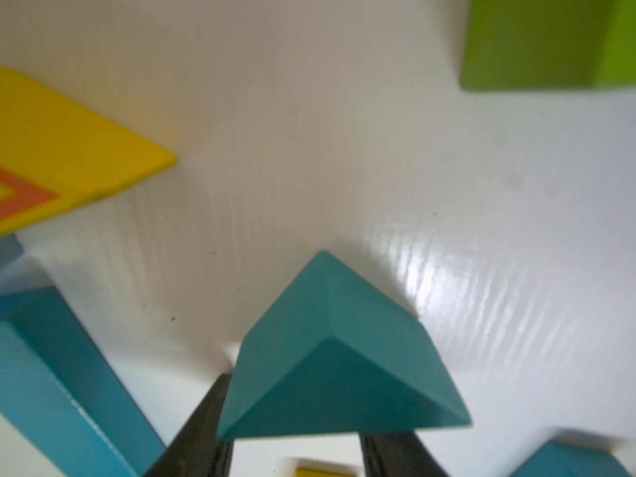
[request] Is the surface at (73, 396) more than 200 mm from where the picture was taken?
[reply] no
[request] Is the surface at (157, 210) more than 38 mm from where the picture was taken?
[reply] yes
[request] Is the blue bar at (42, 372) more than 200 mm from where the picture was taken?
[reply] no
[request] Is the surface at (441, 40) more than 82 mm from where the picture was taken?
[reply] no
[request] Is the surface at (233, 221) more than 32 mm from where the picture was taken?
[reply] yes
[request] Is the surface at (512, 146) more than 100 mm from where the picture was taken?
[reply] no
